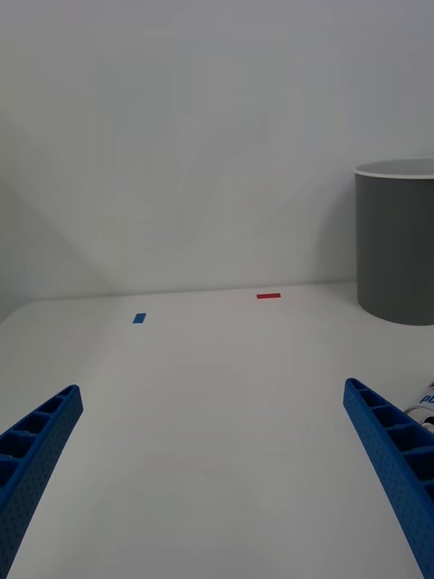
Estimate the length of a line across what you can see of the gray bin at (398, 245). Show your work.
Actual size ≈ 27.8 cm
Edge pixels: (394, 161), (394, 322)
Size in pixels = 322 − 161 = 161 px
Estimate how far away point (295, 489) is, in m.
0.316
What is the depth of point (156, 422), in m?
0.408
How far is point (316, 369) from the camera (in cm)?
47.7
